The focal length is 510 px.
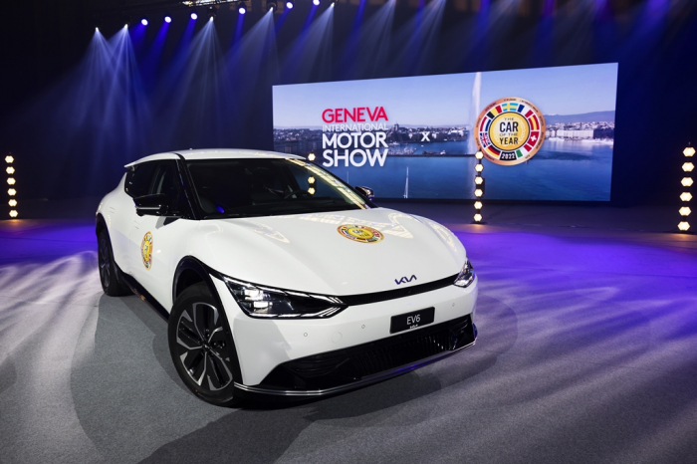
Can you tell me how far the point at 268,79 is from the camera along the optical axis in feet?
46.2

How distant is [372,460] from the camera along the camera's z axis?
2.04 metres

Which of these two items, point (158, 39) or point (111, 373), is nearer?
point (111, 373)

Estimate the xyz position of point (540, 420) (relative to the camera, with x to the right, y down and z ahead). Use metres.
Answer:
(0.88, 0.87, 2.34)

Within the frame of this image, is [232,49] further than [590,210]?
Yes

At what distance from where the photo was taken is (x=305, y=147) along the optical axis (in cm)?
1380

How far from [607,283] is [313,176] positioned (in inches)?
120

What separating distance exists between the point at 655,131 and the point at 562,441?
38.0 ft

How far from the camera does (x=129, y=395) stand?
262 cm

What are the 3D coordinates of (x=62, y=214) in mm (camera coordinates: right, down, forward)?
(-6201, -377, 11008)

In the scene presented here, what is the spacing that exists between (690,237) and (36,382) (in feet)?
26.5

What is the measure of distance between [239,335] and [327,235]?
27.3 inches

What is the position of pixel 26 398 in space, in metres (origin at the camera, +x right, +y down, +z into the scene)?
(-1.64, 0.85, 2.58)

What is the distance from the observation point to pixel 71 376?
2842mm

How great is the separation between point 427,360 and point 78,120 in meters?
15.4

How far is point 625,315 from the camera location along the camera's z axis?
3.85 m

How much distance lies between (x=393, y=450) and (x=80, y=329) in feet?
8.55

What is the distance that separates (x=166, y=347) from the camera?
330 centimetres

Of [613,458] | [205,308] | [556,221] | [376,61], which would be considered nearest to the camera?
[613,458]

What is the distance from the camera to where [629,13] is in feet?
36.8

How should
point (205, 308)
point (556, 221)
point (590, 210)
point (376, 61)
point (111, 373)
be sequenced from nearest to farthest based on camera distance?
point (205, 308)
point (111, 373)
point (556, 221)
point (590, 210)
point (376, 61)

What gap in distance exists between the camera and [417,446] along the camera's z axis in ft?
7.02

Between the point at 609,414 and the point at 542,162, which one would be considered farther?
the point at 542,162
